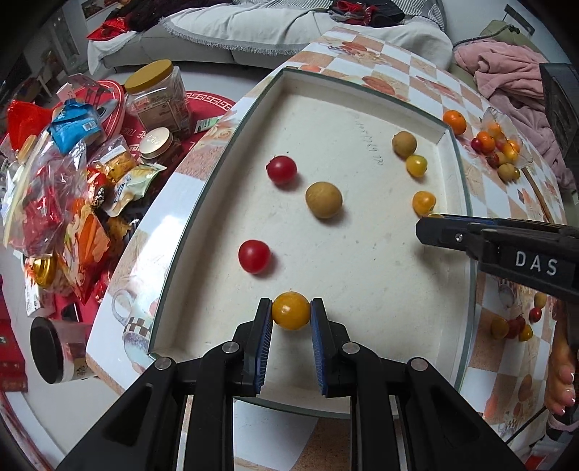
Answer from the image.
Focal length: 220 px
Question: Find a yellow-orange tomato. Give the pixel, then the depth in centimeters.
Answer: (290, 315), 11 centimetres

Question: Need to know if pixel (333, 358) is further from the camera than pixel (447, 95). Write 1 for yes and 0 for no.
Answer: 0

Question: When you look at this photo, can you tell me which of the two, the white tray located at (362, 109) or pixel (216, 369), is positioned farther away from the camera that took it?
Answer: The white tray located at (362, 109)

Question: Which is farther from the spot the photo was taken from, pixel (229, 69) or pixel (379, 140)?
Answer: Pixel (229, 69)

